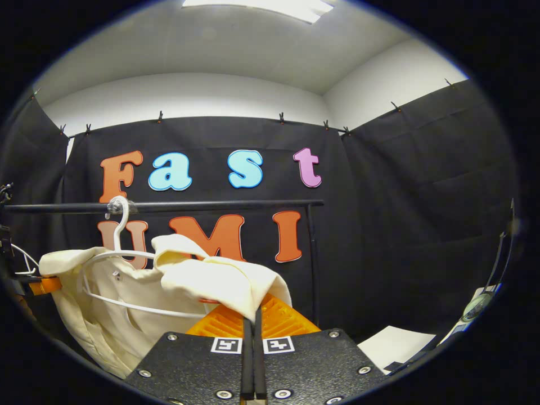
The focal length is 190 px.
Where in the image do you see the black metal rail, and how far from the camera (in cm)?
(203, 206), 29.4 cm

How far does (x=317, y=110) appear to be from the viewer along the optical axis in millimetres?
1854

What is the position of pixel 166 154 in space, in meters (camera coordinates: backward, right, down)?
(-0.844, -0.567, -0.311)

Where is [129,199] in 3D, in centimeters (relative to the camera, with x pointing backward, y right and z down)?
(-71.7, -71.6, -2.0)

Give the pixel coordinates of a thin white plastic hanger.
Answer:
[116, 238]

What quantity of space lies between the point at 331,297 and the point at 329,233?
0.49 metres

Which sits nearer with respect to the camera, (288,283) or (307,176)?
(288,283)

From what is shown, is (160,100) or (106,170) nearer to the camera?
(106,170)

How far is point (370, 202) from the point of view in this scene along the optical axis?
3.655 ft

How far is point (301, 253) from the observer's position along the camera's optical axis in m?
0.97

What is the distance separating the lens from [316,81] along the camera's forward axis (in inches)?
73.97

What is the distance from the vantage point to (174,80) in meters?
1.20

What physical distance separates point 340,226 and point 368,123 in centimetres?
97.0

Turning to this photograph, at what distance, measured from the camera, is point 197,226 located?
801mm

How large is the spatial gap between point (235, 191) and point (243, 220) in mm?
175

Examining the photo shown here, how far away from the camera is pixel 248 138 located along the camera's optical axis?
1.02 m

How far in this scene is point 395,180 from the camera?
965 millimetres

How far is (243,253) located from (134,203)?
0.70 meters
